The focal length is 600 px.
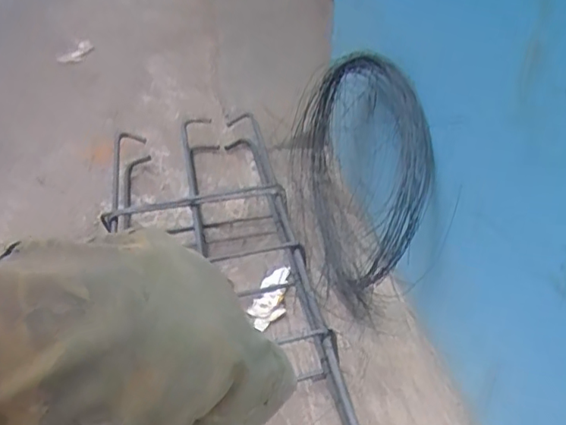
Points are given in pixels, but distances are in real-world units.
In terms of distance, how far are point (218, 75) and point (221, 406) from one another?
0.932 m

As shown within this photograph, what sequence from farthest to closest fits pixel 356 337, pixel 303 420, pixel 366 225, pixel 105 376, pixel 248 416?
pixel 366 225 → pixel 356 337 → pixel 303 420 → pixel 248 416 → pixel 105 376

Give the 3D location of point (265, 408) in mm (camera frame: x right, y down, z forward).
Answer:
(-11, 123, 376)

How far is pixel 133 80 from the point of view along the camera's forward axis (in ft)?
4.176

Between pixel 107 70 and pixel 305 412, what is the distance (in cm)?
96.4

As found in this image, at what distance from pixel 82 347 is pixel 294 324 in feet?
1.449

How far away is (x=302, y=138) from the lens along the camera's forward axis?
0.838 meters

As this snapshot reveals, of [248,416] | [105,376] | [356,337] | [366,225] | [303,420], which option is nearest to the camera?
[105,376]

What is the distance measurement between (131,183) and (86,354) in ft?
2.312

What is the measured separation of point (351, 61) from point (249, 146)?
0.347m

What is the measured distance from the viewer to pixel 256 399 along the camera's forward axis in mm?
361

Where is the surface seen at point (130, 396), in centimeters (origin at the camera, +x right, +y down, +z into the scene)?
(-7.5, 9.0, 29.4)

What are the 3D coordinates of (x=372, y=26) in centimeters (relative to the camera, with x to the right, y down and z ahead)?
(9.6, -19.9, 64.2)

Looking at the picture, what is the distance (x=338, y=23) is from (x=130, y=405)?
623 millimetres

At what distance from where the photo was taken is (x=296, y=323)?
70.9cm

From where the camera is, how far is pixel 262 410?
0.375m

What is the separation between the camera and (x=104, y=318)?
0.292 m

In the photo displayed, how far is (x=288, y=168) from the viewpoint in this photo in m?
0.863

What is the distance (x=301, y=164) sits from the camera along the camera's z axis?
854 millimetres

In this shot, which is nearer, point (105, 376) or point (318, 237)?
point (105, 376)

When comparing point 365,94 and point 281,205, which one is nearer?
point 365,94

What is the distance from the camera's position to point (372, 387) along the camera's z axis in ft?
2.102

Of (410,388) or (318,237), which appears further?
(318,237)
